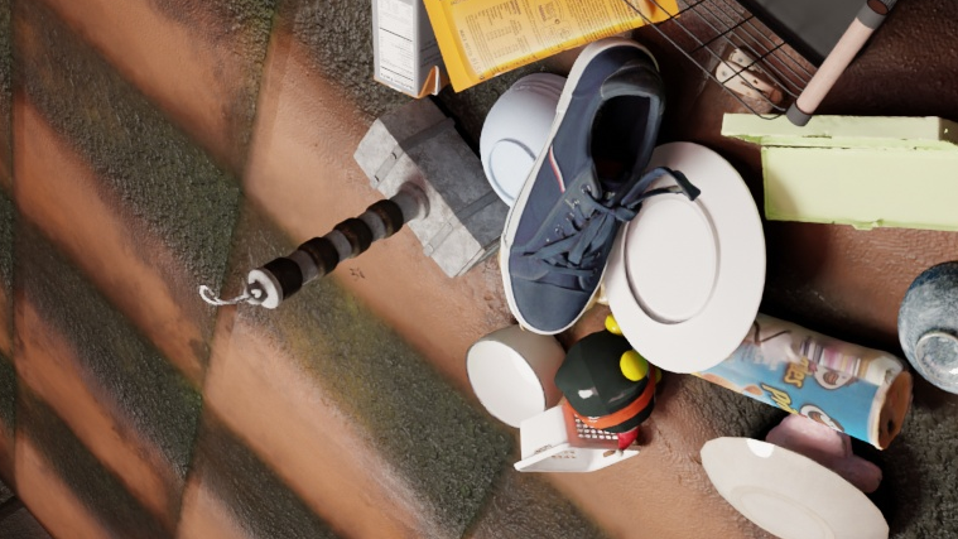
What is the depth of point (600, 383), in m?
1.13
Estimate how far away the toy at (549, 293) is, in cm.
115.8
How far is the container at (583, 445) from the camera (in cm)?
122.9
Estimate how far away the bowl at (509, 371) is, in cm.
127.8
